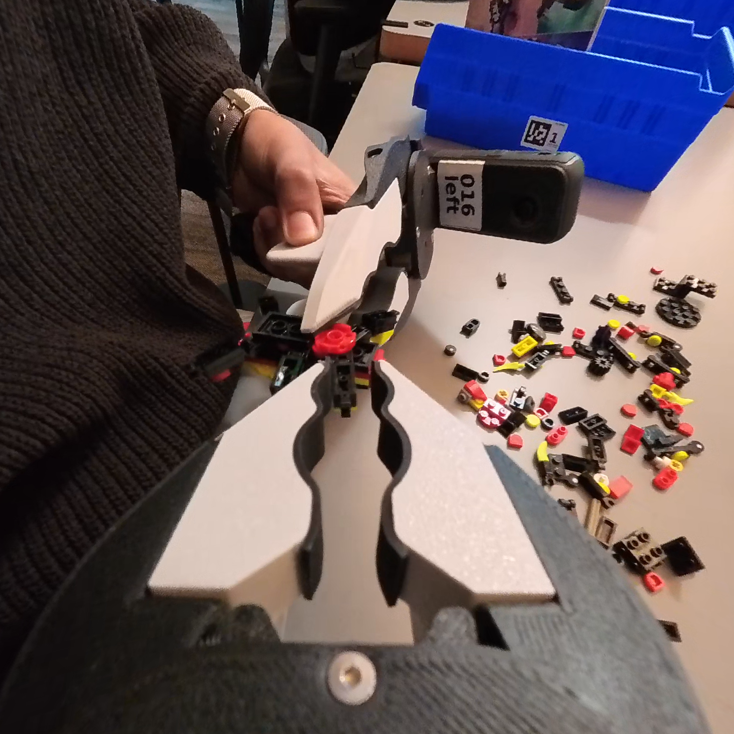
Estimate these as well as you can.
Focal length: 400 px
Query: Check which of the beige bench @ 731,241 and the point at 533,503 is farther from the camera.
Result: My answer is the beige bench @ 731,241.
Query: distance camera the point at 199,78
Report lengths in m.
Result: Roughly 0.262 m.
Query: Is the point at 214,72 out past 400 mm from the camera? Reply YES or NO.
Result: NO
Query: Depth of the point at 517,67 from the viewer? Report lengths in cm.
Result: 43.5 cm from the camera.
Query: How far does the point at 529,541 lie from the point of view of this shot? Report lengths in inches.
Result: Looks like 2.8 in.
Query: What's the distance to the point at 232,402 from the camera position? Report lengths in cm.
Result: It's 24.7 cm away.
